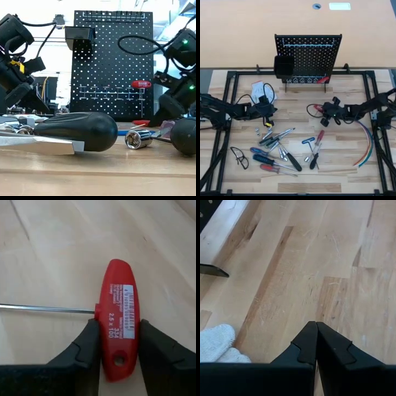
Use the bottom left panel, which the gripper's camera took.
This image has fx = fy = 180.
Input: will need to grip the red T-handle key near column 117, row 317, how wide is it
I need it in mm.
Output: 21 millimetres
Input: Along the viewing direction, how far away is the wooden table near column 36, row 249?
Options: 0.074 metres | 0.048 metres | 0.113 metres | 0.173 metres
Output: 0.113 metres
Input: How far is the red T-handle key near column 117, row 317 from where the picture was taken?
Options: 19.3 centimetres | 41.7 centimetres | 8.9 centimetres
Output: 8.9 centimetres
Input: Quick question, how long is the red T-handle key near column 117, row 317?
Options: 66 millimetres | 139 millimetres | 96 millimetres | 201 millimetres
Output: 66 millimetres
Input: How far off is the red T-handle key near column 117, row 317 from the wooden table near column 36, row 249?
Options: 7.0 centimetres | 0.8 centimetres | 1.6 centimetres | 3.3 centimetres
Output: 7.0 centimetres
